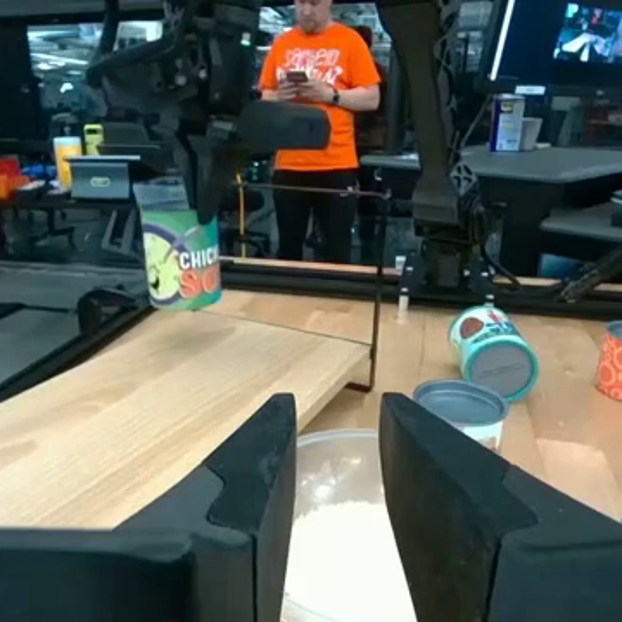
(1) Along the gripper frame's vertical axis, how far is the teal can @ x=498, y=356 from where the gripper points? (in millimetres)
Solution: Down: 140 mm
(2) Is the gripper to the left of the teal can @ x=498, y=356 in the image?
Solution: Yes
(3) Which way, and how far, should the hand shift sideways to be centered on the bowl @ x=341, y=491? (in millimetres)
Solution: Right: 26 mm
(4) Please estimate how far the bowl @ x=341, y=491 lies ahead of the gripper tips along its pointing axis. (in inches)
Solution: 8.1 in
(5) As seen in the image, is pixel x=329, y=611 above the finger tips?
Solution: No
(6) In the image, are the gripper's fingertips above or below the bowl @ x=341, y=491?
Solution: Above
